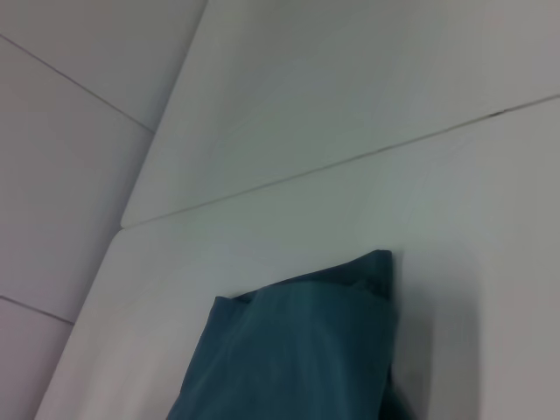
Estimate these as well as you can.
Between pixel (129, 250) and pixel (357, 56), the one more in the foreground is pixel (357, 56).
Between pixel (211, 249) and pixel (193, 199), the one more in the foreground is pixel (211, 249).
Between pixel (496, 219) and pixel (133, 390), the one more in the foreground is pixel (496, 219).
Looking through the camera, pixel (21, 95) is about 33.3 inches away.
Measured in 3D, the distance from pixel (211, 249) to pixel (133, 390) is 7.4 inches.
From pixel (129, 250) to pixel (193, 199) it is 6.6 inches.
